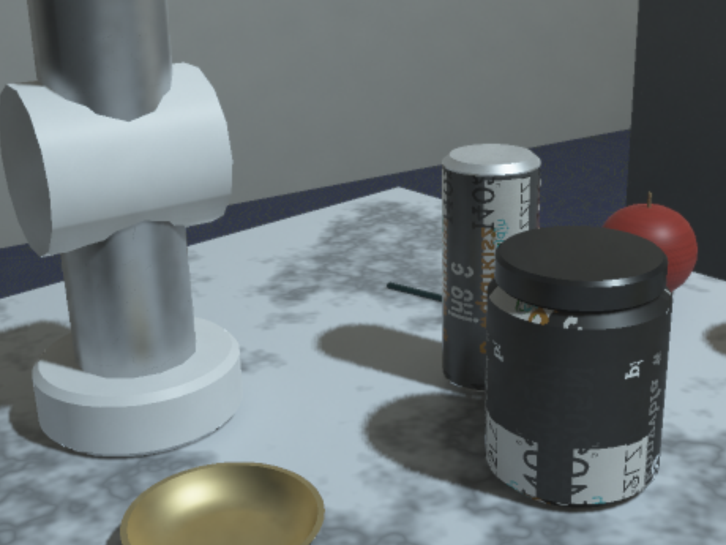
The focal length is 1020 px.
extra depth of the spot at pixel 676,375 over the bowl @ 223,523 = 130 mm
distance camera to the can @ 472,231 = 542 mm
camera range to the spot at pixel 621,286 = 433 mm
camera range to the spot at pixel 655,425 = 470 mm
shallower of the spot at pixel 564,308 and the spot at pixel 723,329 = the spot at pixel 564,308
